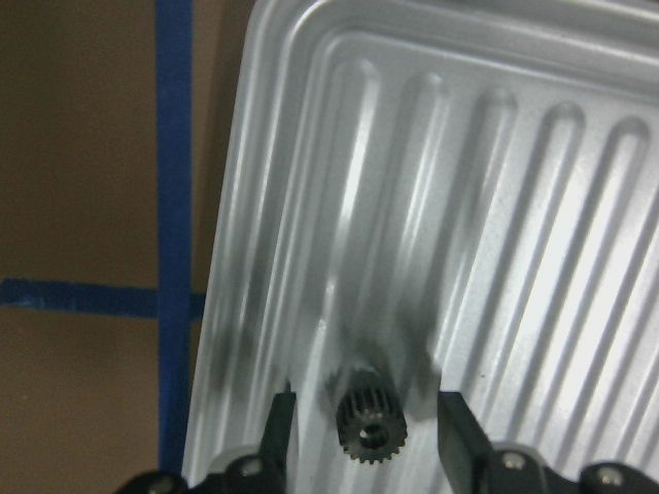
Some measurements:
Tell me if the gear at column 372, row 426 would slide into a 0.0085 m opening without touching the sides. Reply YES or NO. NO
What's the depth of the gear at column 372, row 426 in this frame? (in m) 0.148 m
